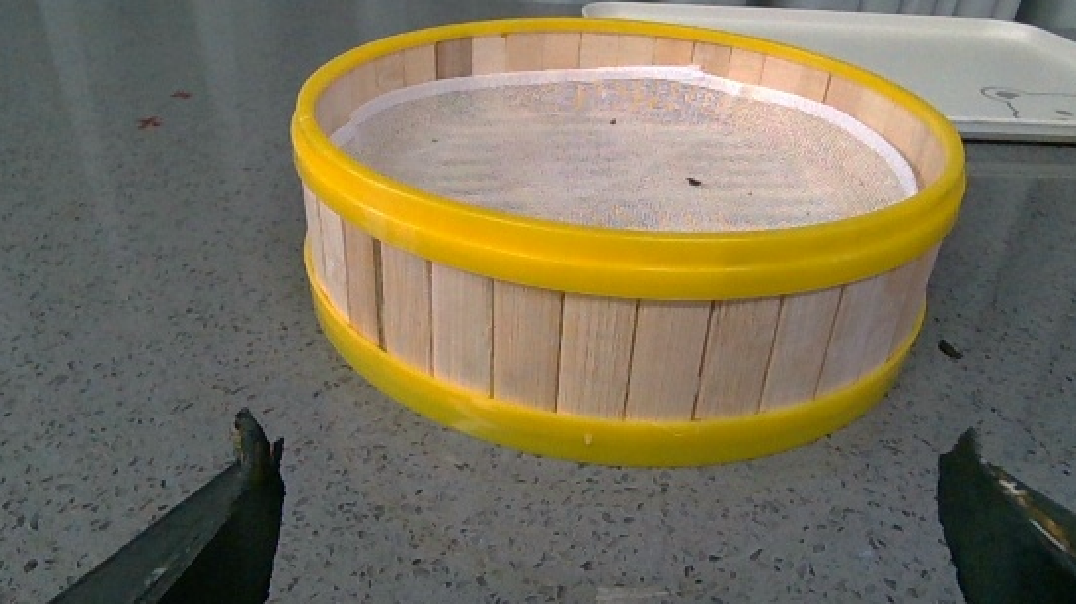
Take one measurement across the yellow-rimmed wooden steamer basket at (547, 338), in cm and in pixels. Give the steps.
Physical size: about 17.7 cm
Edges: (307, 207), (929, 276)
Apparent size = sqrt((929 - 307)^2 + (276 - 207)^2) = 626 px
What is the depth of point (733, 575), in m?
0.180
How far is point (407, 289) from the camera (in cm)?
20.4
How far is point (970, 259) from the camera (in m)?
0.322
